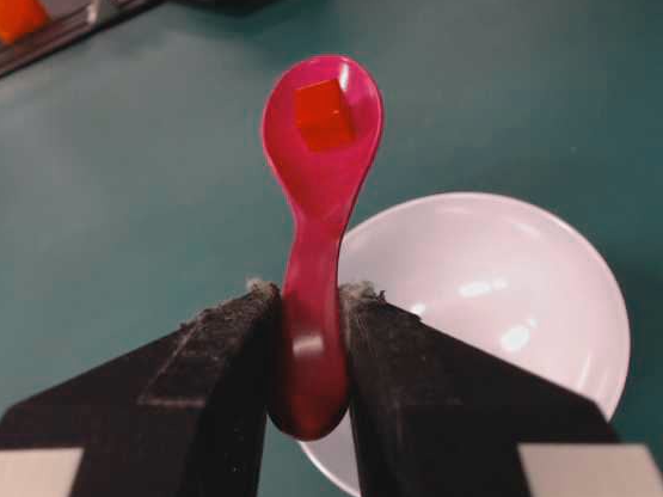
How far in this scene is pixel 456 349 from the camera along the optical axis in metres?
0.118

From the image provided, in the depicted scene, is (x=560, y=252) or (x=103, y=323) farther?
(x=103, y=323)

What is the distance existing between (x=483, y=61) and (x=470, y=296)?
0.603 ft

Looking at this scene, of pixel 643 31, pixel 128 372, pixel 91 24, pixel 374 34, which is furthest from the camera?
pixel 91 24

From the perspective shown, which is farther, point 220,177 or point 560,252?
point 220,177

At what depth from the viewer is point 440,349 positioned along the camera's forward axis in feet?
0.385

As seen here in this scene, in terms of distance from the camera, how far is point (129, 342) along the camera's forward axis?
115mm

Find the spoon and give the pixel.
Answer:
[317, 226]

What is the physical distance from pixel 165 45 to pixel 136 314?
256 millimetres

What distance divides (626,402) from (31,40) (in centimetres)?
72.8

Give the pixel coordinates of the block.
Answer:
(325, 114)

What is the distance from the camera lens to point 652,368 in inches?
14.61

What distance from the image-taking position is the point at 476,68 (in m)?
0.509

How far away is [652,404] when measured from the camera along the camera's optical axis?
0.086 metres

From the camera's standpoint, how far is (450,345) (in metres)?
0.120

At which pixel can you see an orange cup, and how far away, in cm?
(2, 0), 69.3 cm

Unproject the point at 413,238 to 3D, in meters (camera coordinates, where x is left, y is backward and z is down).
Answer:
(-0.042, -0.400, -0.005)

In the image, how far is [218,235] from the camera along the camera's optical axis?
20.21 inches

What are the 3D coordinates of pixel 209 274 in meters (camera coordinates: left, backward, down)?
(0.079, -0.499, 0.017)

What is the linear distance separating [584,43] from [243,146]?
234mm
